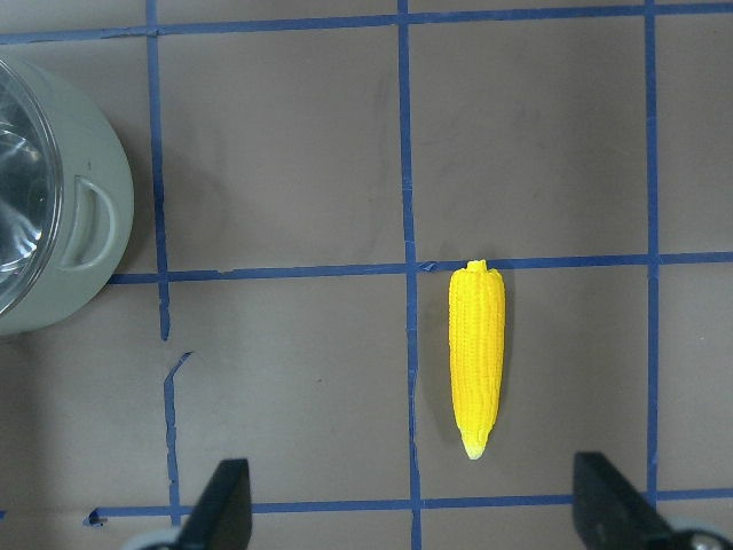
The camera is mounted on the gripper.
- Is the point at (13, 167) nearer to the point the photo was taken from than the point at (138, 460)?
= yes
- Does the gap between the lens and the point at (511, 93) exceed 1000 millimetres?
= no
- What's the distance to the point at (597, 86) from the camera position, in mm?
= 508
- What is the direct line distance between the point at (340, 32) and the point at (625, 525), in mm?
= 493
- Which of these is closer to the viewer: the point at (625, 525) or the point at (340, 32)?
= point at (625, 525)
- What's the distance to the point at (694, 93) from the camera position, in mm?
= 507
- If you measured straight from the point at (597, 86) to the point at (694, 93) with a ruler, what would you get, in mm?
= 94
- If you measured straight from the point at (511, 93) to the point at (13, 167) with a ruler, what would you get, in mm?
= 455
